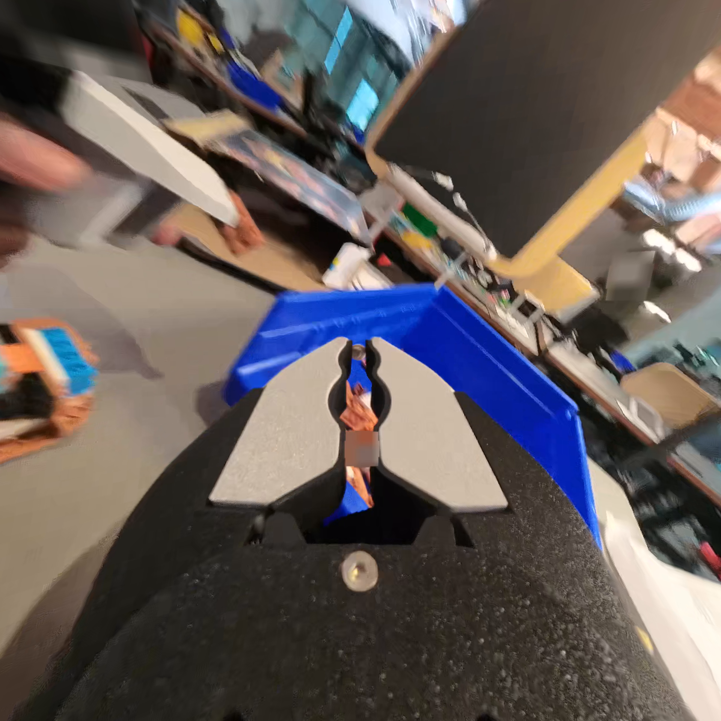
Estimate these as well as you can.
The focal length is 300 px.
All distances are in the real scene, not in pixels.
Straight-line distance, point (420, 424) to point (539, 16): 0.63 m.
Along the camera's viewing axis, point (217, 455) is 0.07 m out.
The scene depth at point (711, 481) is 1.45 m.
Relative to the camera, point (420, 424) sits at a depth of 0.08 m.
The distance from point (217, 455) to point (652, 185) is 6.86 m.
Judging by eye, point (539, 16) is 0.41 m from the camera.
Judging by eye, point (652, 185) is 4.57 m from the camera.
